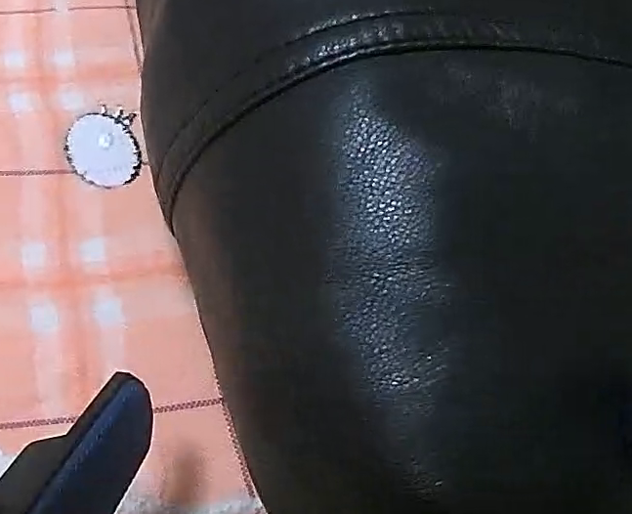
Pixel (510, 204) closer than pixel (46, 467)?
No.

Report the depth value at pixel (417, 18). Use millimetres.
About 114 mm.

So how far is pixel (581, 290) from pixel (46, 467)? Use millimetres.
About 96 mm.

